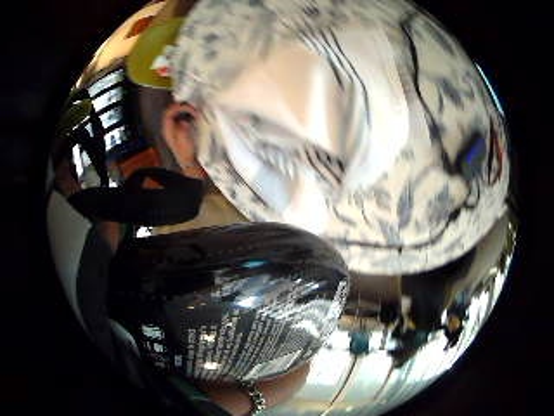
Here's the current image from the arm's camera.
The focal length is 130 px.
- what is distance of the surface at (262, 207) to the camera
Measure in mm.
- About 279 mm from the camera.
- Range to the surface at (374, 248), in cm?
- Maybe 22 cm.
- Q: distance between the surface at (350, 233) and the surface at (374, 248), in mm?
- ~73 mm
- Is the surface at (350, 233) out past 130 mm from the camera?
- yes
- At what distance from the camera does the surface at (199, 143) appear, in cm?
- 23 cm or so.
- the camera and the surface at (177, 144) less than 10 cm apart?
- no
